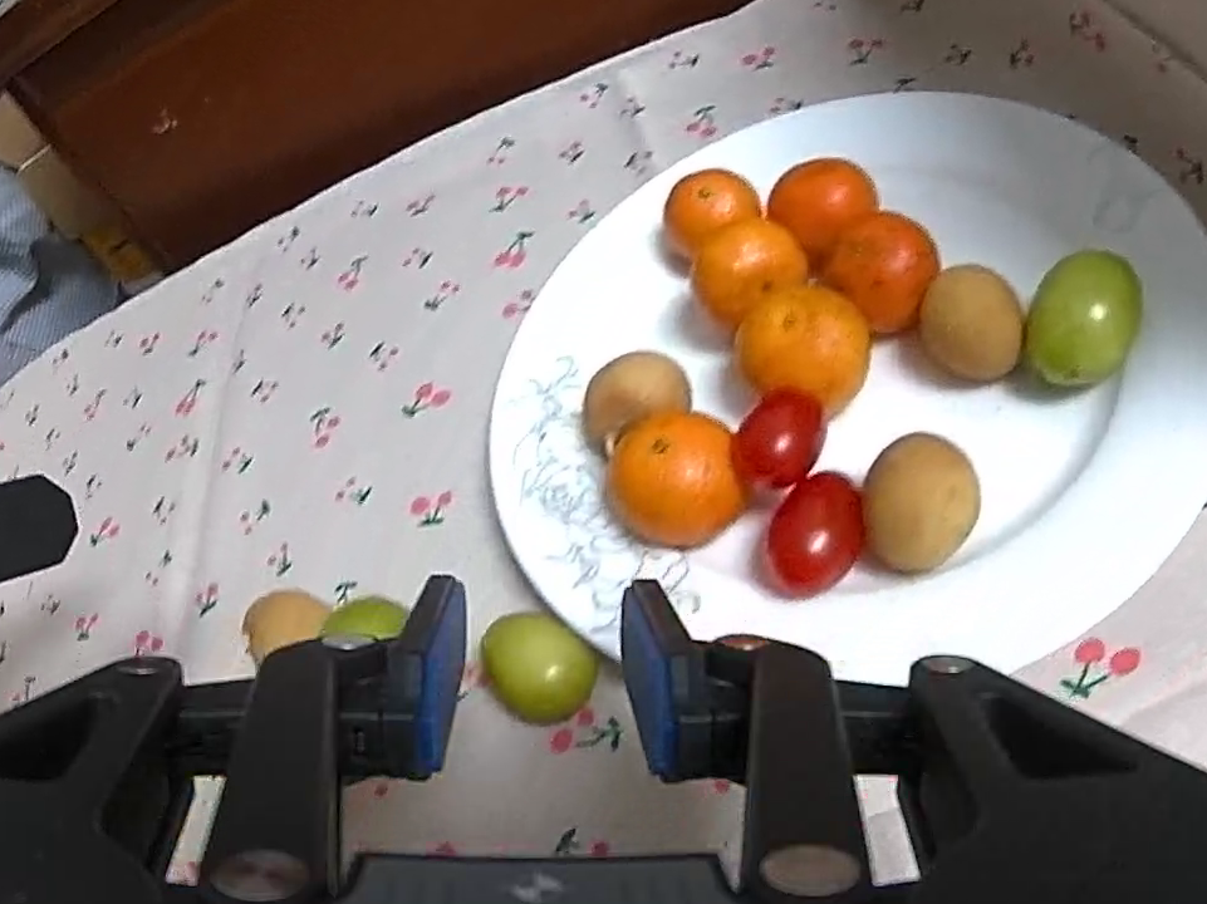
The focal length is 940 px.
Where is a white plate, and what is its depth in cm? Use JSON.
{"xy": [1163, 491], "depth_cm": 16.7}
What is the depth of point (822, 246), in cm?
24.9
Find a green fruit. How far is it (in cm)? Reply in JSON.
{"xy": [541, 667], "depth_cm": 20.8}
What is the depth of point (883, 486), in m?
0.189
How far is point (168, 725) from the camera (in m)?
0.082
